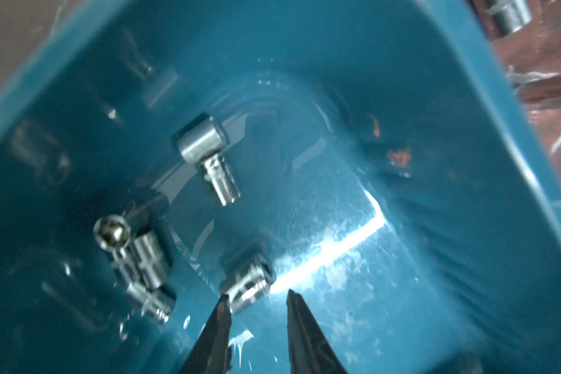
Measure the gap from the fingertips to the socket at (x=248, y=284).
Answer: 16 millimetres
